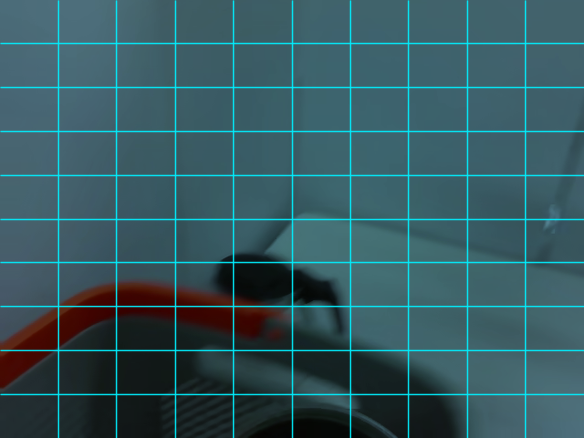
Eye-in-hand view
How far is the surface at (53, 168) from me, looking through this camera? around 39.2 cm
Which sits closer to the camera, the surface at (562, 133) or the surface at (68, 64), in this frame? the surface at (68, 64)
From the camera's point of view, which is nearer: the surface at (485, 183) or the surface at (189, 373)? the surface at (189, 373)
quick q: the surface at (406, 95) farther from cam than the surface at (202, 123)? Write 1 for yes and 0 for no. 1
